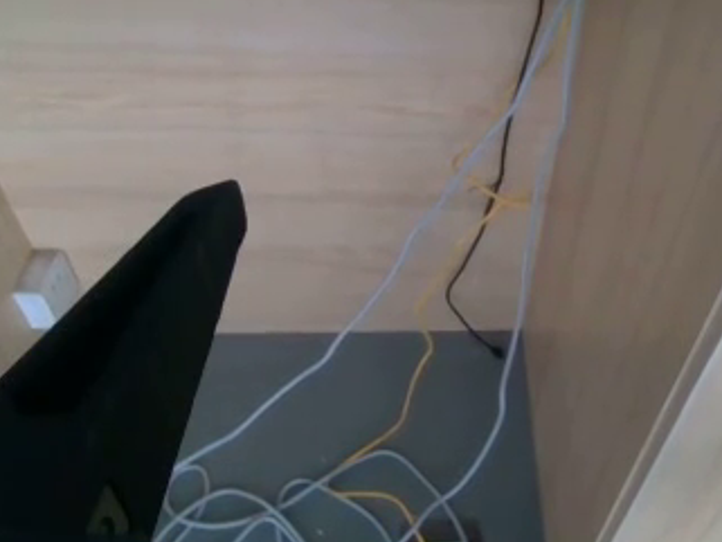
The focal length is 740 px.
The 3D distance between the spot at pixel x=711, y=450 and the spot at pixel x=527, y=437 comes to 58 cm.
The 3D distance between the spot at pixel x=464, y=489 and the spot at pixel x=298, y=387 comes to 30 cm.
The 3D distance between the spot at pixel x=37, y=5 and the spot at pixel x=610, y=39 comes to 60 cm.
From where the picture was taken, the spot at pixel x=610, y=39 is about 66 cm away.
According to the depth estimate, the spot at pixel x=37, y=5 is 84 cm from the camera.
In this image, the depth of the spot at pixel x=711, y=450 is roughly 53 cm.
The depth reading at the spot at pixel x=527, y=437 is 110 cm.
